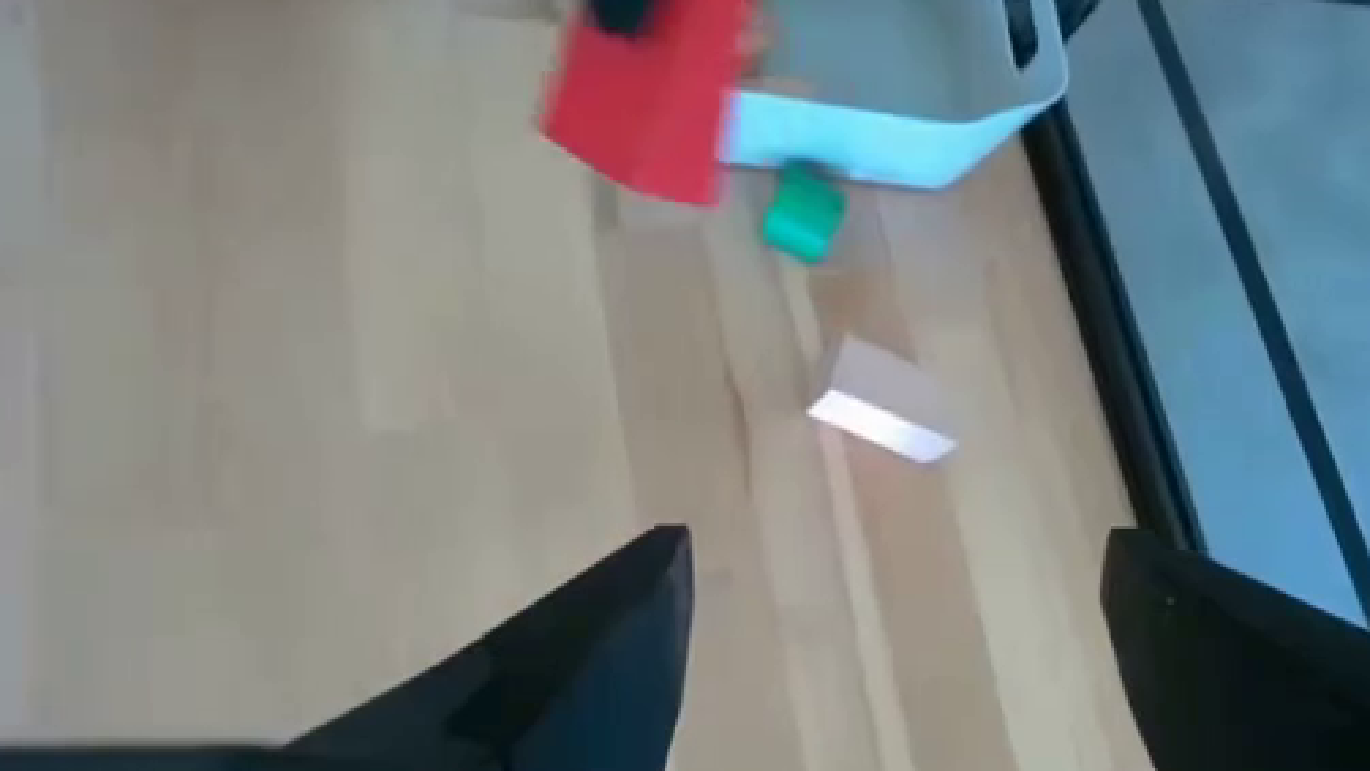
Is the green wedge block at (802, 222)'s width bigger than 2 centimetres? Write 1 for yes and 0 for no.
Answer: 1
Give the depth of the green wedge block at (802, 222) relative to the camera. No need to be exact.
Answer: I'd estimate 40 centimetres.
